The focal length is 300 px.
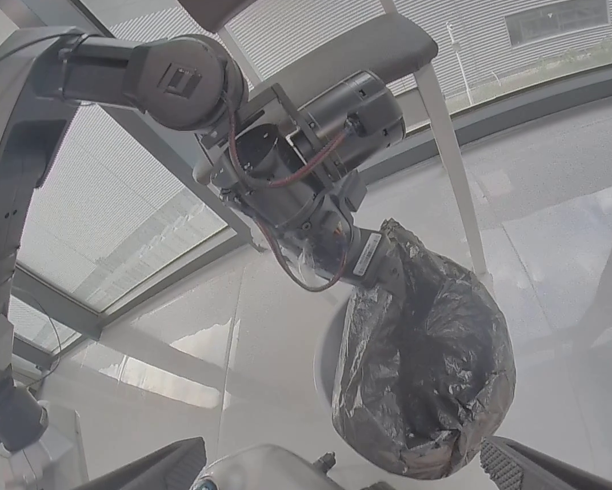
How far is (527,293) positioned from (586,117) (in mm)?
600

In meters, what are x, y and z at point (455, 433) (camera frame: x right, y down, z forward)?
(0.124, 0.154, 0.194)

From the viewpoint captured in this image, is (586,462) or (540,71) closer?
(586,462)

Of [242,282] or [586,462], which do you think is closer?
[586,462]

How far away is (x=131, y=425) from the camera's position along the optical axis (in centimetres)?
89.8

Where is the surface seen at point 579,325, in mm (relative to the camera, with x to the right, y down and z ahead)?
(450, 115, 350)

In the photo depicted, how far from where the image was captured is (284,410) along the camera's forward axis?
597 millimetres

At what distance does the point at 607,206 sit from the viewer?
0.42 metres

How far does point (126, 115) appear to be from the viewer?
0.70 m

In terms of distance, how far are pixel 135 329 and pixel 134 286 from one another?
0.21 meters

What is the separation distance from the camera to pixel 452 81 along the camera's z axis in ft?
2.40

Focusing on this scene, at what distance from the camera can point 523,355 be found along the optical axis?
38.4 centimetres

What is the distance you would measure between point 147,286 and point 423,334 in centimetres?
135.2

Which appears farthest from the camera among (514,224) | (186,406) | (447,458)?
(186,406)

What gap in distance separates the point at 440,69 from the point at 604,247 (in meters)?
0.61

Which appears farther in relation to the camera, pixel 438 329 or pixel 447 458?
pixel 438 329

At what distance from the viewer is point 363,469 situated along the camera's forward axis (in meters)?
0.42

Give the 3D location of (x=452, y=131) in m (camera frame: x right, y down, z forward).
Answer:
(0.179, -0.148, 0.337)

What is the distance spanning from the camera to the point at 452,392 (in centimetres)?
23.8

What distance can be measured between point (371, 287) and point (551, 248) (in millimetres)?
425

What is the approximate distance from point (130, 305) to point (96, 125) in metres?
0.95

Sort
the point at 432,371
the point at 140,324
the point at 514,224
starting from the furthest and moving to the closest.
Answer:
the point at 140,324, the point at 514,224, the point at 432,371

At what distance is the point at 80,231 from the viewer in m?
1.12
